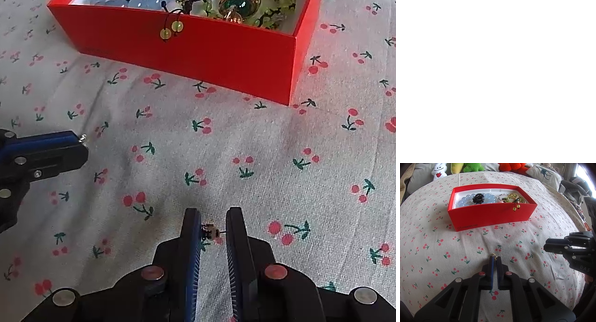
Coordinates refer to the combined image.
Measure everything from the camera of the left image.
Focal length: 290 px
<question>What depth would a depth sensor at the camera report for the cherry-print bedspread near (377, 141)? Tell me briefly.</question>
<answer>The camera is 0.136 metres from the cherry-print bedspread near (377, 141).</answer>
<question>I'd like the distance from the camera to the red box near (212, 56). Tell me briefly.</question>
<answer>I'd say 0.151 metres.</answer>
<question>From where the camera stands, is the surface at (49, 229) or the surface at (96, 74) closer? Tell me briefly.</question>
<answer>The surface at (49, 229) is nearer the lens.</answer>
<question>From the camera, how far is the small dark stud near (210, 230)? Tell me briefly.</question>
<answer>Approximately 0.137 metres.</answer>
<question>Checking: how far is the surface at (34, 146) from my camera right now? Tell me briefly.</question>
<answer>About 0.149 metres from the camera.</answer>
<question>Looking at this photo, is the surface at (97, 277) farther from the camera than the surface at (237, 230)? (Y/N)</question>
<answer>Y</answer>
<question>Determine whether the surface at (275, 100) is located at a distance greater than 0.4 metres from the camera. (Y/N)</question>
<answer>N</answer>
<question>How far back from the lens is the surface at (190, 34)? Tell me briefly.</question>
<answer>Around 0.140 metres.</answer>
